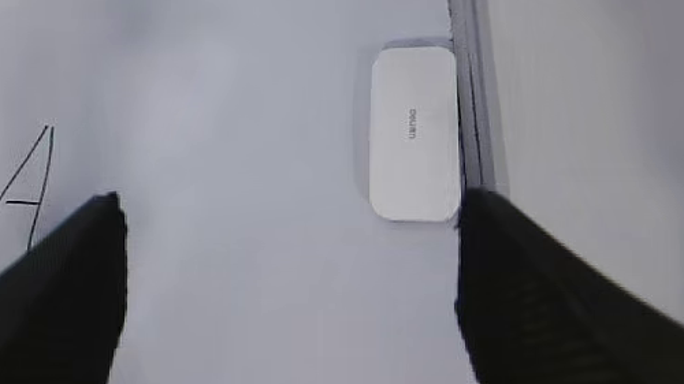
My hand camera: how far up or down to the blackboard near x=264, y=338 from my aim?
Jog 27.7 cm down.
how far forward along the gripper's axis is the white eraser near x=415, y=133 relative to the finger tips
31.7 cm from the fingertips.
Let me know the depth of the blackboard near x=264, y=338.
I'd estimate 47.0 cm.
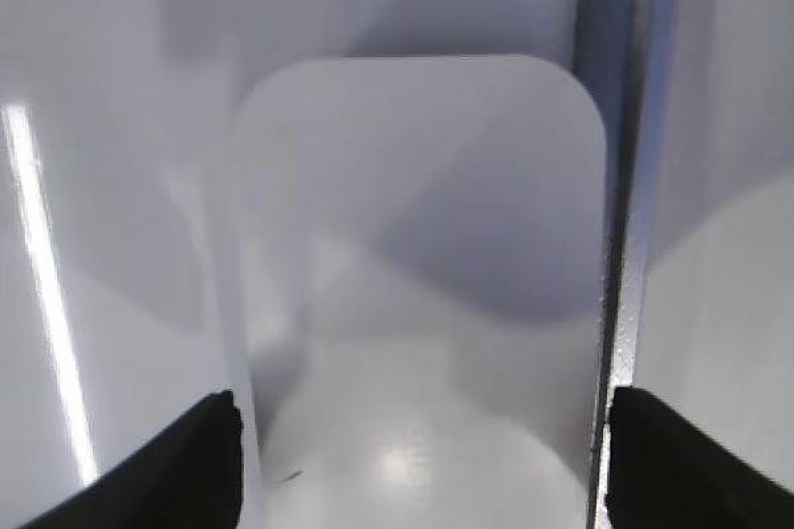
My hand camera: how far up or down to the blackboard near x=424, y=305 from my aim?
Jog 2.3 cm up.
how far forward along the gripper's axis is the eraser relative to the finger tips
0.6 cm from the fingertips.
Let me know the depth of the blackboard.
I'd estimate 11.7 cm.
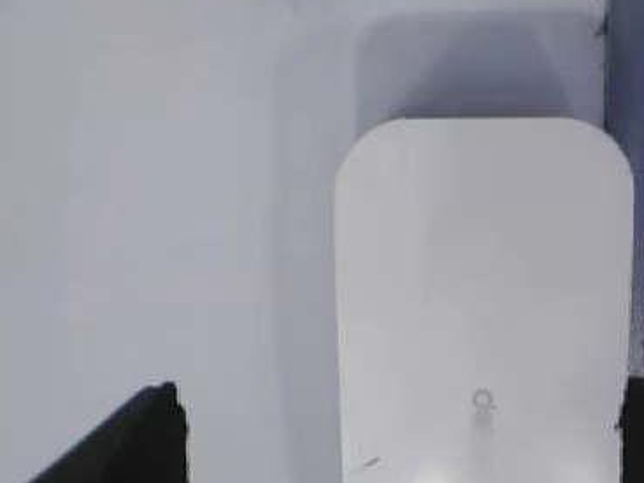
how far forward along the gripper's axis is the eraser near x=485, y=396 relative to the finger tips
5.6 cm from the fingertips.
